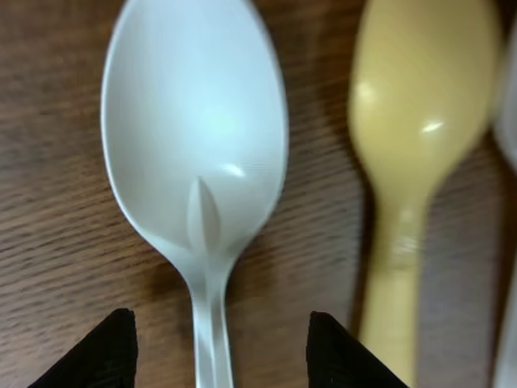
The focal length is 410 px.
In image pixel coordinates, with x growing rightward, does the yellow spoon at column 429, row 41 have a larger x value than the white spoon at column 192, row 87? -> yes
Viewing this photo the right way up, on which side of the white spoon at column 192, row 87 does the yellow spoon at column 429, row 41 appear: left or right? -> right
